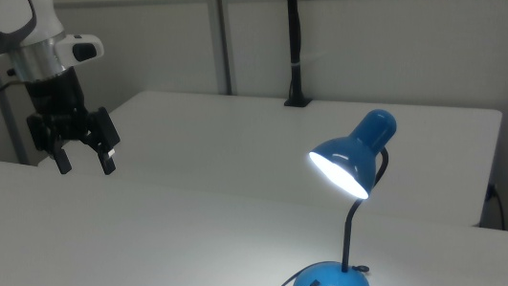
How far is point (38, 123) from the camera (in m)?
0.91
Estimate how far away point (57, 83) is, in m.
0.83
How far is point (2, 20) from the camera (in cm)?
70.7
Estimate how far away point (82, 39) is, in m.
0.82
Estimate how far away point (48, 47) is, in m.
0.80
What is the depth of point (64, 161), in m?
0.95
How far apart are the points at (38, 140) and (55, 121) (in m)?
0.06
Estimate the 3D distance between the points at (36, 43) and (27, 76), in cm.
4.9
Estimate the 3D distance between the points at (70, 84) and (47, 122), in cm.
8.6
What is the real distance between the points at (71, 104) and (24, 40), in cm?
10.9
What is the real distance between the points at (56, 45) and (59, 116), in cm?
11.3
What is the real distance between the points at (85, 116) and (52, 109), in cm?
4.9
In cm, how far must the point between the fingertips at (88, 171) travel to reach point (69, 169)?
4.4
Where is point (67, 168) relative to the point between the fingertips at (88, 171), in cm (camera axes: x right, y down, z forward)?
-3.9, -0.6, 1.9
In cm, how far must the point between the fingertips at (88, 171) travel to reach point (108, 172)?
4.9
